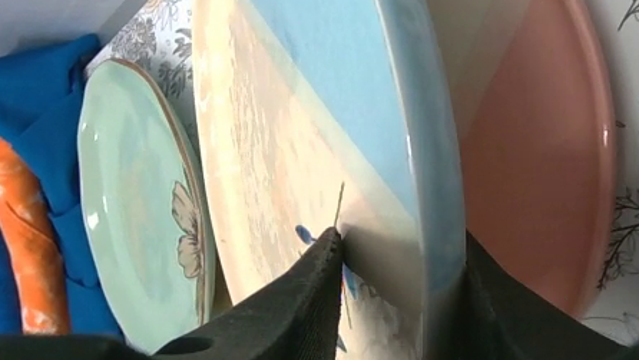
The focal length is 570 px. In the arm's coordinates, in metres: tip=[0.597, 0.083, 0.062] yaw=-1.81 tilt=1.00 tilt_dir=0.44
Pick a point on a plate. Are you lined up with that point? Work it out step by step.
Plate: at (143, 205)
Going straight down, the gripper lands at: (399, 240)
Gap right in the picture ≈ -0.275 m
Gap up in the picture ≈ -0.040 m, after correcting for the viewing angle (in raw pixels, the point is above the landing spot)
Picture right, in the arm's axes = (cos(yaw), sin(yaw)) = (cos(-1.81), sin(-1.81)) = (-0.237, -0.972)
Picture up, in the arm's axes = (-sin(yaw), cos(yaw)) = (0.972, -0.237)
Move = gap right * picture right + gap up * picture up = -0.275 * (-0.237, -0.972) + (-0.040) * (0.972, -0.237) = (0.026, 0.277) m
Goal = tip + move = (0.597, 0.083) + (0.026, 0.277) = (0.623, 0.360) m
Length of the move = sqrt(0.026^2 + 0.277^2) = 0.278 m
Lined up (within 0.02 m)? 0.278 >= 0.02, so no
